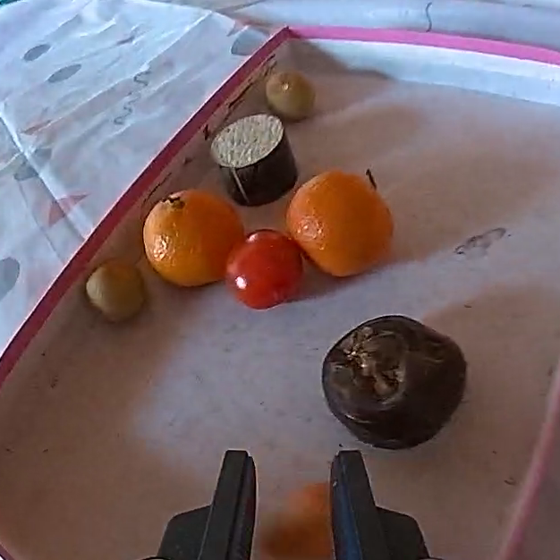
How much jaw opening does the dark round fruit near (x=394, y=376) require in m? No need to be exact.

0.04 m

